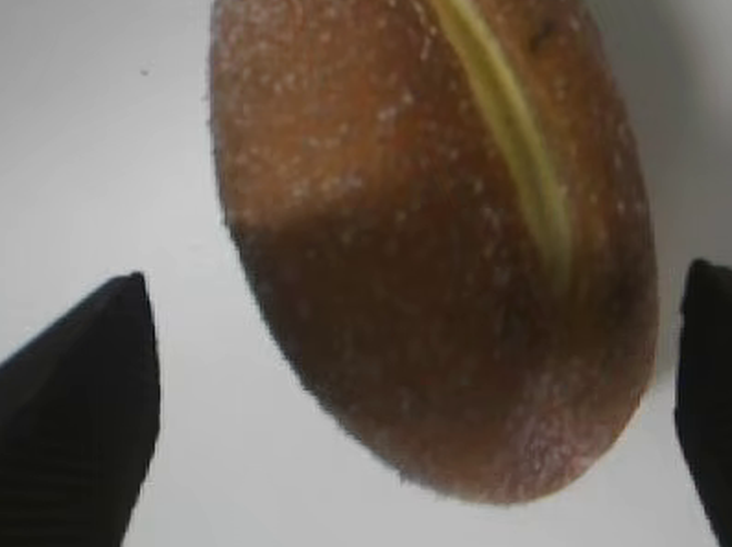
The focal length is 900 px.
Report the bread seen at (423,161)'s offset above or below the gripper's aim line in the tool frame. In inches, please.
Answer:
Up by 1.0 inches.
